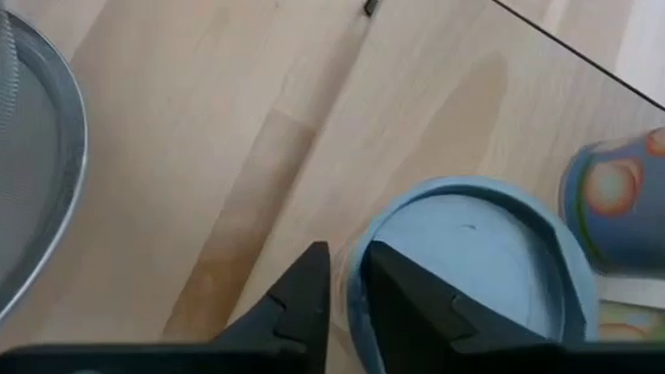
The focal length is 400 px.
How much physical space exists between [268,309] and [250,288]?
8.3 centimetres

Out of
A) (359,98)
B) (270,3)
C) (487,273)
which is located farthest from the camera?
(270,3)

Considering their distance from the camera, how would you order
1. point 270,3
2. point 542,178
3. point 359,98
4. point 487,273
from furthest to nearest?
point 270,3 → point 542,178 → point 359,98 → point 487,273

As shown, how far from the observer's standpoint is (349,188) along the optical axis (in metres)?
0.162

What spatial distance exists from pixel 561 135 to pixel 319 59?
127 millimetres

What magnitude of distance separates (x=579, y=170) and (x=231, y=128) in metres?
0.165

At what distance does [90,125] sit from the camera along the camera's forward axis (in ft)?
0.585

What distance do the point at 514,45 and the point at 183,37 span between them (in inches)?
6.41

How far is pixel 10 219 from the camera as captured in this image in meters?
0.109

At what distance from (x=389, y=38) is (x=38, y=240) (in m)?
0.152

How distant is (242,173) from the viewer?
19.6 cm

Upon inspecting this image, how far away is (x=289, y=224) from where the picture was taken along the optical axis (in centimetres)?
15.2

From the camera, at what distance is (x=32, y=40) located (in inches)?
5.31

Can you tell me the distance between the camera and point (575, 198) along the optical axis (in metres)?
0.186

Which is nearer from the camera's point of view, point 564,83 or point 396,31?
point 396,31

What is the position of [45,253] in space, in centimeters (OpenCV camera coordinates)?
(-8.0, 1.8, 10.5)

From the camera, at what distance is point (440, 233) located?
110mm

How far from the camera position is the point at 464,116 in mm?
184

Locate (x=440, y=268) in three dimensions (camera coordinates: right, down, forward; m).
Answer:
(0.029, 0.022, 0.108)

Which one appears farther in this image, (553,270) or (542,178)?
(542,178)

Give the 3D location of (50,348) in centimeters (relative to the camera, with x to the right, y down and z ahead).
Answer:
(-2.4, 1.4, 3.2)

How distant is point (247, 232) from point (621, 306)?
0.517 ft

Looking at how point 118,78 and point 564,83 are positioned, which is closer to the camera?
point 118,78
